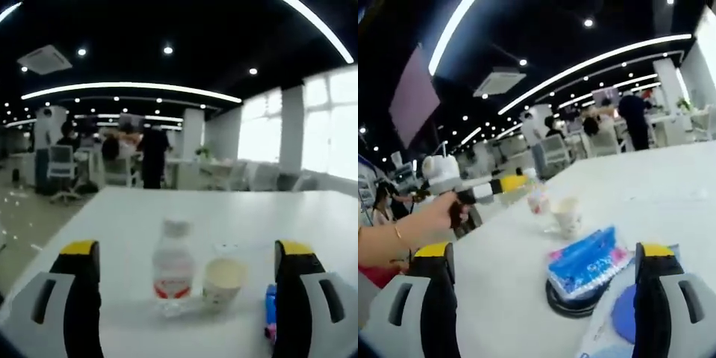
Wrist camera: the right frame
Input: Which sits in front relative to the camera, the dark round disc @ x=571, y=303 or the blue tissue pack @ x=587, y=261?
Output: It's the dark round disc.
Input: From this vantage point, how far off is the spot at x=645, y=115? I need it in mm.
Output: About 1894 mm.
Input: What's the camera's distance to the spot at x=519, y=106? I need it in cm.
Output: Estimated at 501.0 cm.
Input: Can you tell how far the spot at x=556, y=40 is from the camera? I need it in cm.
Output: 225.6 cm.
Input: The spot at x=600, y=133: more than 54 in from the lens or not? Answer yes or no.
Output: Yes
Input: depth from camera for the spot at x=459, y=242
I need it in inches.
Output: 20.2 in or so.
